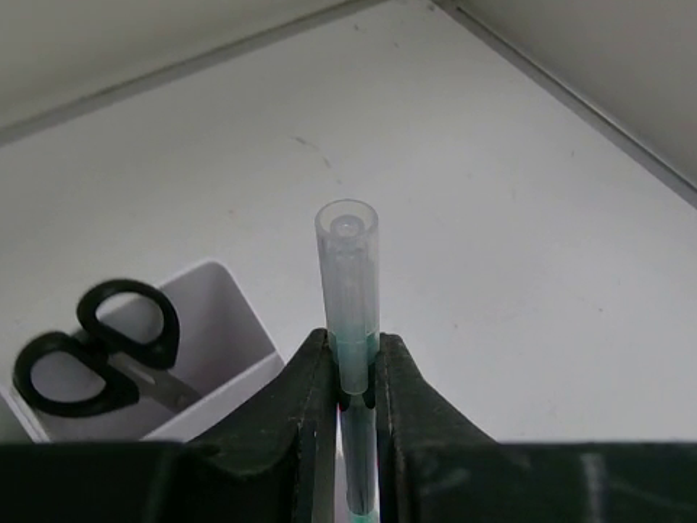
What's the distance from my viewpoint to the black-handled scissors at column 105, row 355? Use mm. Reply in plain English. Seen from the camera, the black-handled scissors at column 105, row 355 lies at a depth of 235mm.
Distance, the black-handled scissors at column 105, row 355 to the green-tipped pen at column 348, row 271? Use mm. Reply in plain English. A string stretched from the black-handled scissors at column 105, row 355 to the green-tipped pen at column 348, row 271 would measure 169mm.
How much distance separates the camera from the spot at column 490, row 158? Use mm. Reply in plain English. The depth of the spot at column 490, row 158 is 515mm.
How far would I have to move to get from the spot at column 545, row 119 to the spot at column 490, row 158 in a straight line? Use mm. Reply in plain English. The spot at column 490, row 158 lies at a distance from the spot at column 545, row 119 of about 93mm.
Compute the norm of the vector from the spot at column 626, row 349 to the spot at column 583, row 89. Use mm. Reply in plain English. Measured point to point, the spot at column 626, row 349 and the spot at column 583, row 89 are 337mm apart.
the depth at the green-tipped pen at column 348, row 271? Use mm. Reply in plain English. The depth of the green-tipped pen at column 348, row 271 is 103mm.
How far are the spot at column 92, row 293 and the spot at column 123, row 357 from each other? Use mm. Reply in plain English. The distance from the spot at column 92, row 293 to the spot at column 123, row 357 is 37mm.
